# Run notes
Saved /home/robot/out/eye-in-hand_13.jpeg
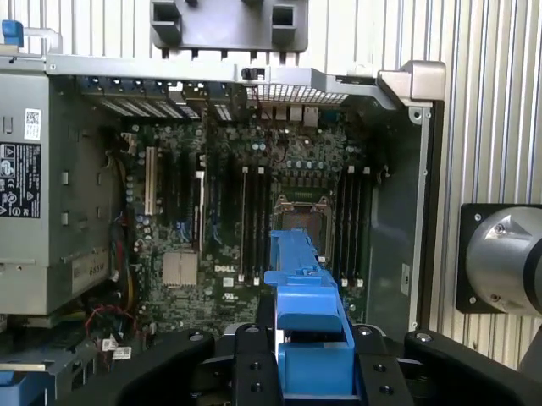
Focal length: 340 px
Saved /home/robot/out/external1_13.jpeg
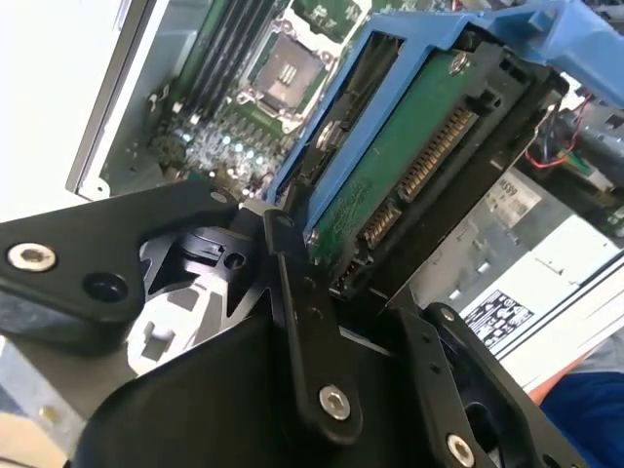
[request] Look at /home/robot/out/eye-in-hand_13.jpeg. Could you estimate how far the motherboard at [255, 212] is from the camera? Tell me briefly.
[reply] Maybe 44.5 centimeters.
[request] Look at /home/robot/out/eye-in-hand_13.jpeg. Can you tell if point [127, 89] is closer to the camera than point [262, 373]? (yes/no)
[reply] no
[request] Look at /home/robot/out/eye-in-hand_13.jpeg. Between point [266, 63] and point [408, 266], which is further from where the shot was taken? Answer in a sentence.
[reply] Point [266, 63] is farther.
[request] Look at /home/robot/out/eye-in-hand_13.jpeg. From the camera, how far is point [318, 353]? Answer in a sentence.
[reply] It's roughly 10.1 centimeters from the lens.
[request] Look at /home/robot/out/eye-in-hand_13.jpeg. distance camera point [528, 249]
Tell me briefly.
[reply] Maybe 40.2 centimeters.
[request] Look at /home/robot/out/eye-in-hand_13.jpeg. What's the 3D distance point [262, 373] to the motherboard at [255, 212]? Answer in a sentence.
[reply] My estimate is 36.0 centimeters.
